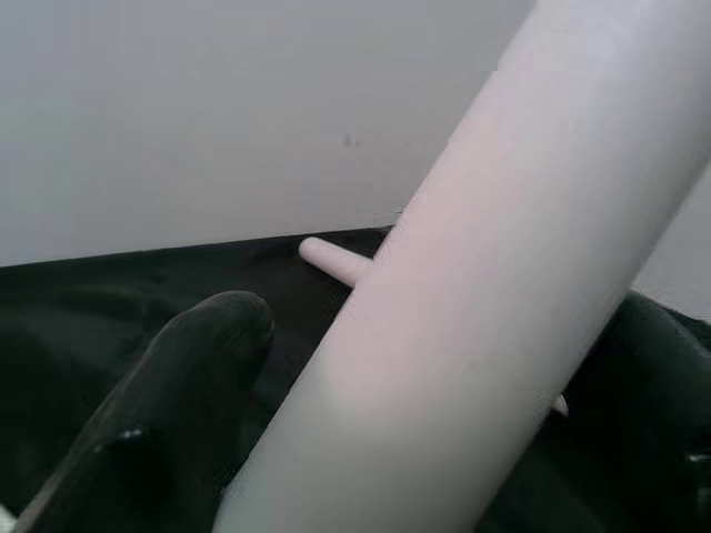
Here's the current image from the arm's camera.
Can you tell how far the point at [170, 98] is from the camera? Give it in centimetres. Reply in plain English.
Estimated at 41.8 centimeters.
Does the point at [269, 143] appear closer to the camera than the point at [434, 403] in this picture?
No
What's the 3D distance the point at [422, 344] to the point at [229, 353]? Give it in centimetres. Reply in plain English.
Close to 3.1 centimeters.
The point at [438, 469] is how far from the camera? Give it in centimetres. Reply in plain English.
6.2 centimeters.
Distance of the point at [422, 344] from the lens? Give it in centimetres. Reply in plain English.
Close to 6.2 centimeters.
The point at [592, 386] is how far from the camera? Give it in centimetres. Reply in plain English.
Around 7.3 centimeters.
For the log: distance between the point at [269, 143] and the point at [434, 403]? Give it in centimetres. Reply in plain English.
It comes to 42.7 centimeters.
